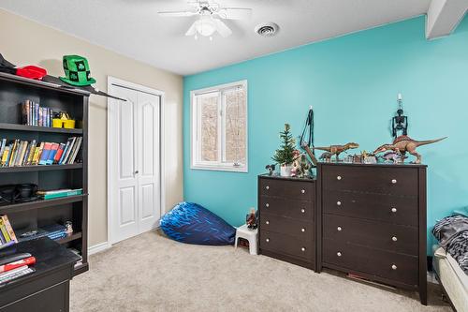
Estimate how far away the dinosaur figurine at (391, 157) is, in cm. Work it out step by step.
Opposite edges: (380, 155), (406, 159)
True size parallel to the image plane ≈ 24.4 cm
Apparent size = √((406 - 380)² + (159 - 155)²) = 26 px
Focal length ≈ 220 px
Distance = focal length × true size / apparent size = 220 × 24.4 / 26 = 206.5 cm
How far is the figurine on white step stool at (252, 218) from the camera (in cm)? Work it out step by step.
Opposite edges: (252, 208), (251, 228)
True size parallel to the image plane ≈ 27.3 cm
Apparent size = √((252 - 251)² + (228 - 208)²) = 20 px
Distance = focal length × true size / apparent size = 220 × 27.3 / 20 = 300.3 cm
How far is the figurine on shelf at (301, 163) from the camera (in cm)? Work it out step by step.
Opposite edges: (299, 150), (299, 176)
True size parallel to the image plane ≈ 31.3 cm
Apparent size = 176 - 150 = 26 px
Distance = focal length × true size / apparent size = 220 × 31.3 / 26 = 264.8 cm
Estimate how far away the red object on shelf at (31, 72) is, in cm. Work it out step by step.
Opposite edges: (16, 68), (46, 74)
True size parallel to the image plane ≈ 27.9 cm
Apparent size = √((46 - 16)² + (74 - 68)²) = 31 px
Distance = focal length × true size / apparent size = 220 × 27.9 / 31 = 198.0 cm
